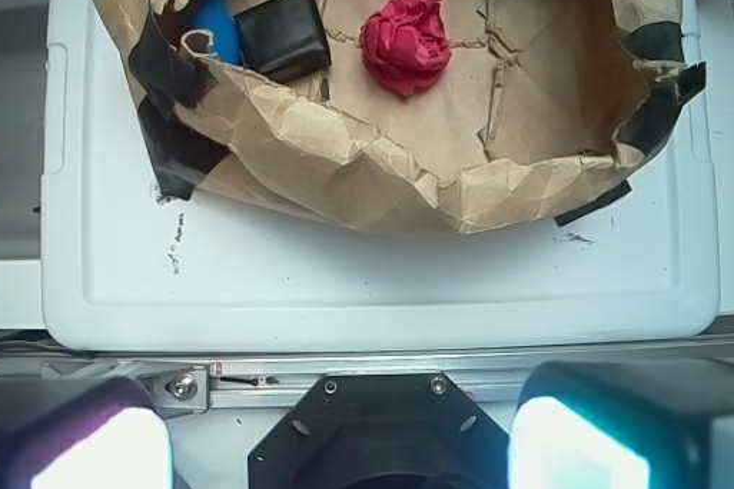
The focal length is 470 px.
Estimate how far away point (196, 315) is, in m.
0.275
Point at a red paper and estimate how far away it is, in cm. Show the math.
Location: (405, 45)
Endpoints: (362, 46), (445, 36)
Size in the image = √((445 − 362)² + (46 − 36)²) = 84 px
True size ≈ 4.7 cm
Depth = focal length × true size ÷ size in the image = 470 × 4.7 ÷ 84 = 26.3 cm
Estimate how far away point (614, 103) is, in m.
0.265
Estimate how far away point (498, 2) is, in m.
0.283
